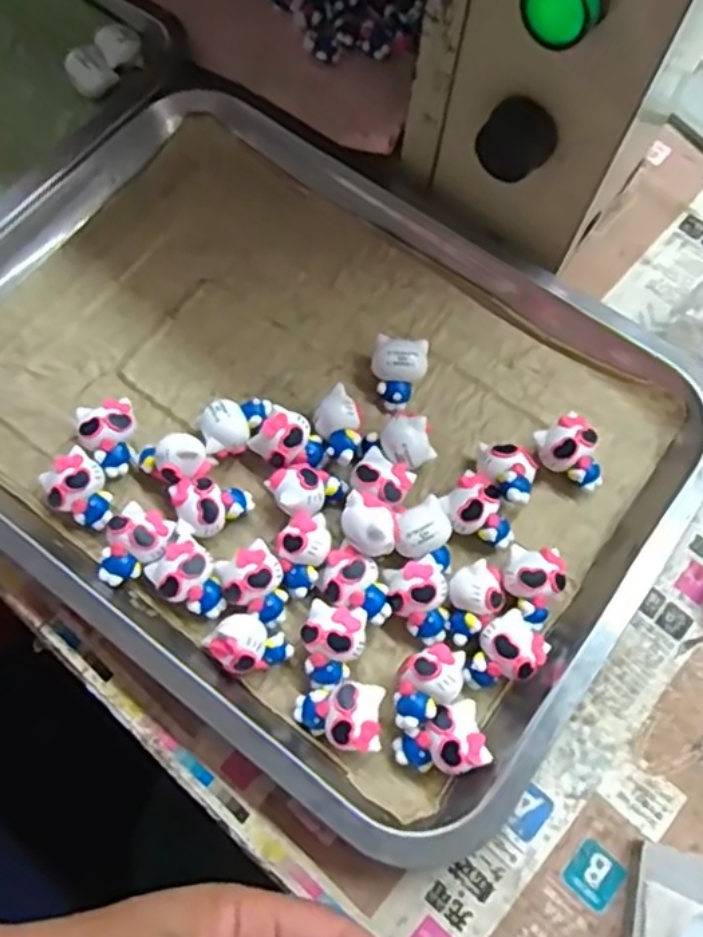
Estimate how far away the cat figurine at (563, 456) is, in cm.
35.1
